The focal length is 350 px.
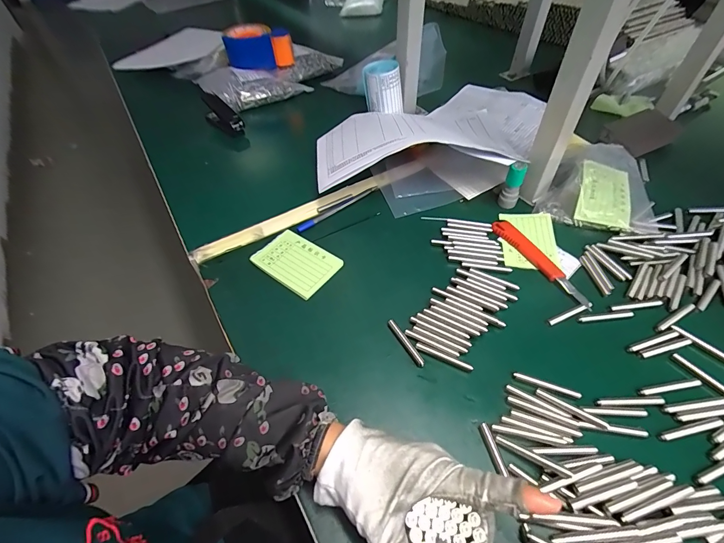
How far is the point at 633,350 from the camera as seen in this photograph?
0.35 m

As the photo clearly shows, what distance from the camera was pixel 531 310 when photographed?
386 millimetres

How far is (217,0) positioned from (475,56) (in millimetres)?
1128

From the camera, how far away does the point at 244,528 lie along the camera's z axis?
382 millimetres

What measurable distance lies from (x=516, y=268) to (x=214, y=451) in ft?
1.20

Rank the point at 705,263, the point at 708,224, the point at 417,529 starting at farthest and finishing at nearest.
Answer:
1. the point at 708,224
2. the point at 705,263
3. the point at 417,529

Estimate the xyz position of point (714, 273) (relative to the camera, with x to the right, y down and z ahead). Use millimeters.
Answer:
(412, 2, 404)

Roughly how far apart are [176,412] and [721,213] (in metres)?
0.68

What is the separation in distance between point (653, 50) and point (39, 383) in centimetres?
116.6

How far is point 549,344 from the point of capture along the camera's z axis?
1.182 ft

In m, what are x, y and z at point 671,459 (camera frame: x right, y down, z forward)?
(0.255, 0.155, 0.287)

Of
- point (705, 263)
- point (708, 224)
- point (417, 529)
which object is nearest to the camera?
point (417, 529)

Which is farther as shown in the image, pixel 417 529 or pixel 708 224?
pixel 708 224

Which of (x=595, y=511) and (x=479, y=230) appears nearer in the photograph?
(x=595, y=511)

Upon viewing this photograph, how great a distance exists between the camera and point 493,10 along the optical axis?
1031mm

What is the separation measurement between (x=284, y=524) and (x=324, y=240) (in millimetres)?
331

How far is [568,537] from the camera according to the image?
0.835ft

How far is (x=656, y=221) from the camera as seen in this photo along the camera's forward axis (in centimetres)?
46.5

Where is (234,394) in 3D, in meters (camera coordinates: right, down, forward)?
(-0.096, 0.093, 0.270)

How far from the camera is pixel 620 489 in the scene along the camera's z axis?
0.877 feet

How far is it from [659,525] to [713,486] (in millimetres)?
66

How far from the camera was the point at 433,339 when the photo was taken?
363mm
